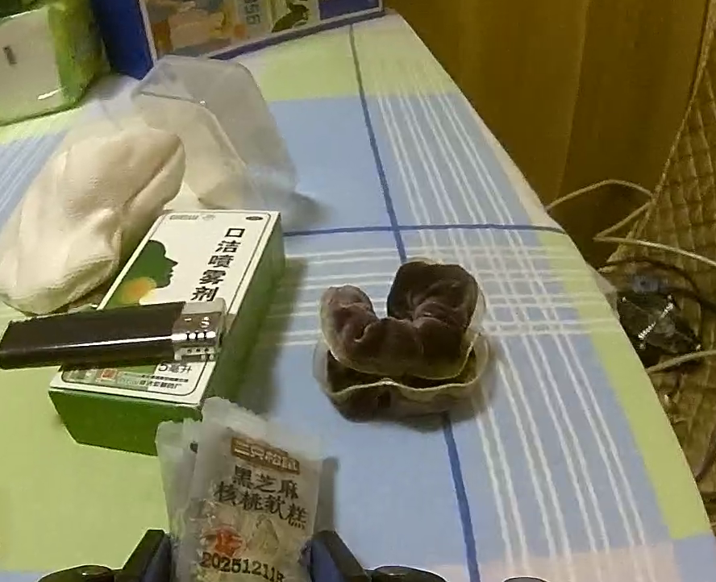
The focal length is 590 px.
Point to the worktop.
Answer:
(525, 406)

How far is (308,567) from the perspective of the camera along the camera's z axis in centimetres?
12.5

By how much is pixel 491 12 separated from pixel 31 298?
64.4 cm

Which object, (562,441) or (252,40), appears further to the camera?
(252,40)

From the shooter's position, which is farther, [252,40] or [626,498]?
[252,40]

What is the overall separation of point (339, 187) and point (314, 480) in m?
0.221

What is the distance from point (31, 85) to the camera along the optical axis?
430mm

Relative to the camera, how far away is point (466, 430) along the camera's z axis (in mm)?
210

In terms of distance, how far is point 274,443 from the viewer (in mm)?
144

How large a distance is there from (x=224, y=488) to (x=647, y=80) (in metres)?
0.862

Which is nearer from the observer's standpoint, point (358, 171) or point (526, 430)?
point (526, 430)

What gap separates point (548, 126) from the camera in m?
0.796

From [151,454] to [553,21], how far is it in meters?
0.725

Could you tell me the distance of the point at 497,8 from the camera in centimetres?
67.9

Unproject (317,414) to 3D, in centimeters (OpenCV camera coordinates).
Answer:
(-1.4, 4.5, 21.5)

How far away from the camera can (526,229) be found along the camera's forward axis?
1.019 ft

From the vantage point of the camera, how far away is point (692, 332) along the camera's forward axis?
0.699 meters

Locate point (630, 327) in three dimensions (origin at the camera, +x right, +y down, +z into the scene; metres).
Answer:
(0.344, 0.032, 0.706)
